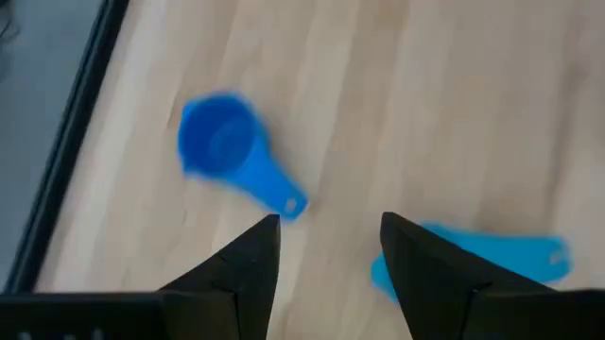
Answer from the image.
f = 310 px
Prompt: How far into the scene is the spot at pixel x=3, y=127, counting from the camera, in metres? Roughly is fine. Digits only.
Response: 0.41

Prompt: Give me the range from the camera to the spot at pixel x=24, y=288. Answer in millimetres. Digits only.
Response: 343

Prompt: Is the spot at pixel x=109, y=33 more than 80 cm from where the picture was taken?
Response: No.

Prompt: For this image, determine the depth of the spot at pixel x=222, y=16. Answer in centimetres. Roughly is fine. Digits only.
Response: 35

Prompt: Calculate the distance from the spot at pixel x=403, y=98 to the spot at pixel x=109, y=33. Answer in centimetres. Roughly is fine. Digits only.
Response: 36

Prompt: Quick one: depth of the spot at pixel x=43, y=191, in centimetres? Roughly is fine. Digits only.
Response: 35

